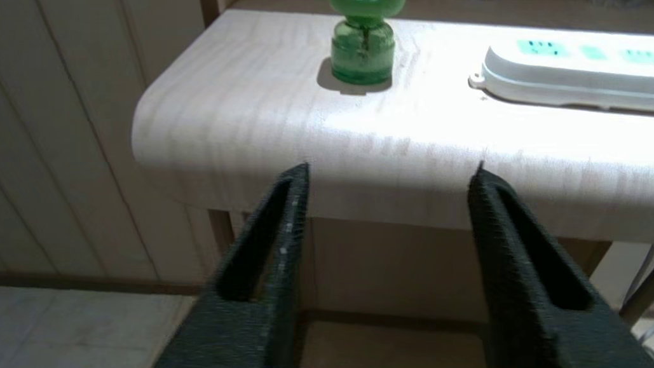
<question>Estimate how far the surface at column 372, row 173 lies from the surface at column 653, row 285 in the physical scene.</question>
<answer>In the real scene, the surface at column 653, row 285 and the surface at column 372, row 173 are separated by 33.3 cm, point to point.</answer>
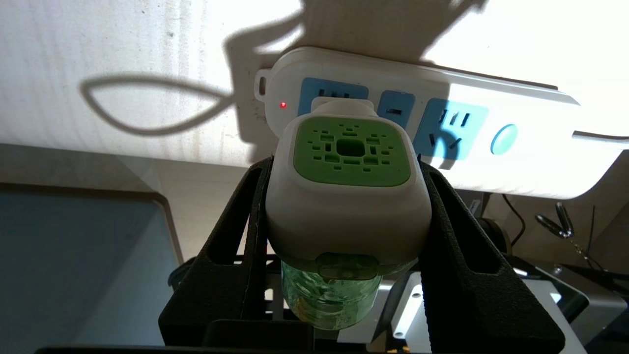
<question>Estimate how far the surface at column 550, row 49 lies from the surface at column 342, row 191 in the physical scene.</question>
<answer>In the real scene, the surface at column 342, row 191 and the surface at column 550, row 49 are separated by 17.3 cm, point to point.</answer>
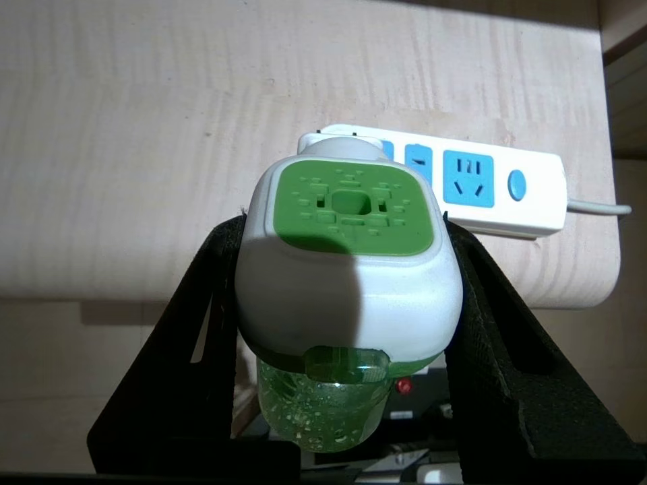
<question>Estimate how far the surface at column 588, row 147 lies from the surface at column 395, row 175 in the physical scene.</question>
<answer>In the real scene, the surface at column 395, row 175 and the surface at column 588, row 147 are separated by 29.2 cm, point to point.</answer>
